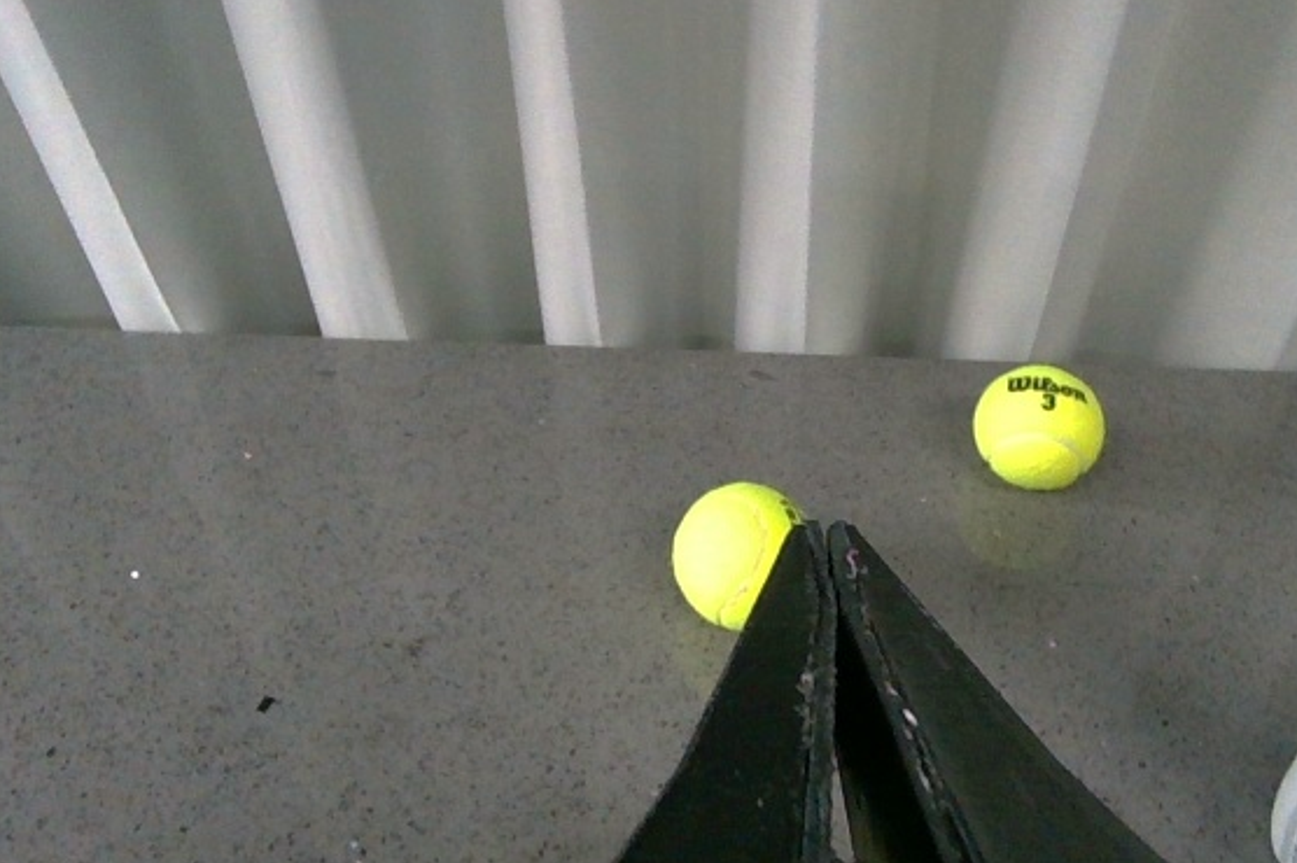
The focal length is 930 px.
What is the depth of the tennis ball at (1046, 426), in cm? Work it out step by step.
Physical size ~ 6.9 cm
Opposite edges: (973, 426), (1104, 426)
Size in the image = 1104 - 973 = 131 px
Distance from the camera = focal length * physical size / size in the image = 930 * 6.9 / 131 = 49.0 cm
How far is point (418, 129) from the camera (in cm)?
57.3
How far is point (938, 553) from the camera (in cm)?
48.7
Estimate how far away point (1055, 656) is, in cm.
43.4
